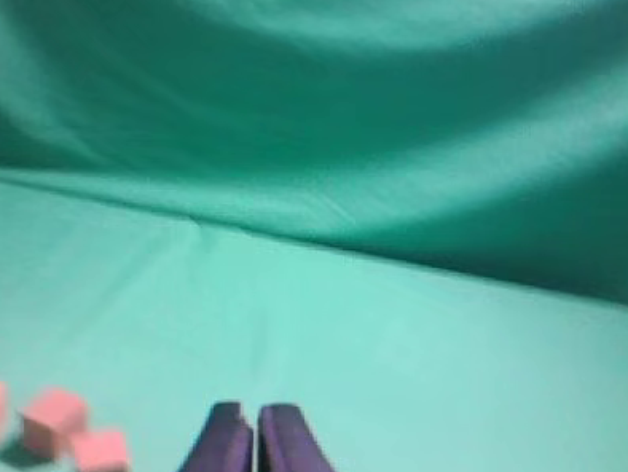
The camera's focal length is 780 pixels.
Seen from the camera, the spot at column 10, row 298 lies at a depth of 64.4 cm.
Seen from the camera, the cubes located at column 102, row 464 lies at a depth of 44.4 cm.
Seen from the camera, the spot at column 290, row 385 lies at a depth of 56.9 cm.
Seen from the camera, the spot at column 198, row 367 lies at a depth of 57.9 cm.
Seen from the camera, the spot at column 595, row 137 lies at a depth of 68.0 cm.
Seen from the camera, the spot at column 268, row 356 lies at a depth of 60.0 cm.
